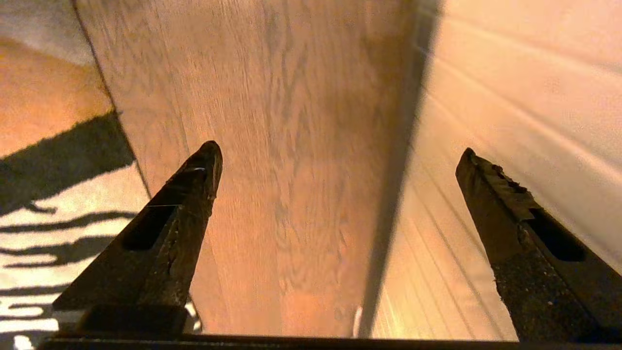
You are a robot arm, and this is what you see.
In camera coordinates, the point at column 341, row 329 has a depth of 0.760 m.
